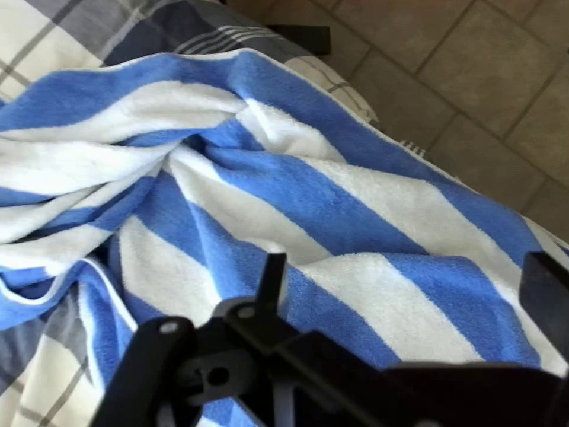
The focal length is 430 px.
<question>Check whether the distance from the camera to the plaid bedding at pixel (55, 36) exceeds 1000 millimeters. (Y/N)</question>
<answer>N</answer>
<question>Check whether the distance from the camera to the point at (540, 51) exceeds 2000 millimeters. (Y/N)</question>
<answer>N</answer>
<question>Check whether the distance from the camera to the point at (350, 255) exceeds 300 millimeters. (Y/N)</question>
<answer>Y</answer>
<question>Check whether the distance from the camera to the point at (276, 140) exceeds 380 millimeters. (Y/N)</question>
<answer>Y</answer>
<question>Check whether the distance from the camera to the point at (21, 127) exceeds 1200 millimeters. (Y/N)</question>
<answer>N</answer>
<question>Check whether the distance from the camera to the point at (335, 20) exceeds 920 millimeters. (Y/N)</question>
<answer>Y</answer>
